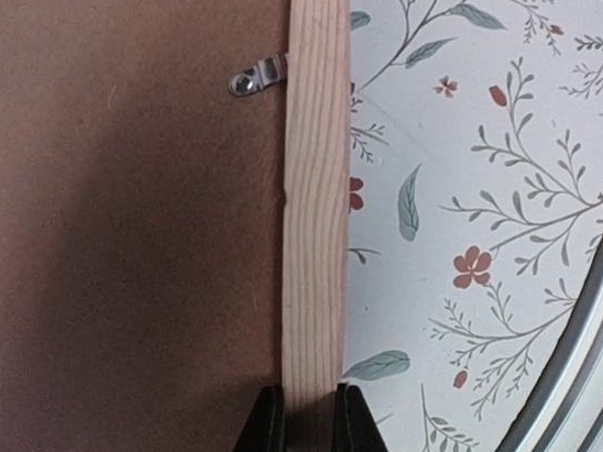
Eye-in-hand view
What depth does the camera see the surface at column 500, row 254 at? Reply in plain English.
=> Maybe 14.5 centimeters.
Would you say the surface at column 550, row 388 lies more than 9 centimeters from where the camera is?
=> yes
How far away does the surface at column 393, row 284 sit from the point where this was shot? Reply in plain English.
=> I'd say 15.0 centimeters.
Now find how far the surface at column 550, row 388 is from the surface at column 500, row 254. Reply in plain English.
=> That's roughly 7.2 centimeters.
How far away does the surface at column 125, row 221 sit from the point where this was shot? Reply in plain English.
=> That's 14.1 centimeters.
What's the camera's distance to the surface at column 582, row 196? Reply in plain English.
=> 14.2 centimeters or so.
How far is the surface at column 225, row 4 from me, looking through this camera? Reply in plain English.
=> Somewhere near 14.0 centimeters.
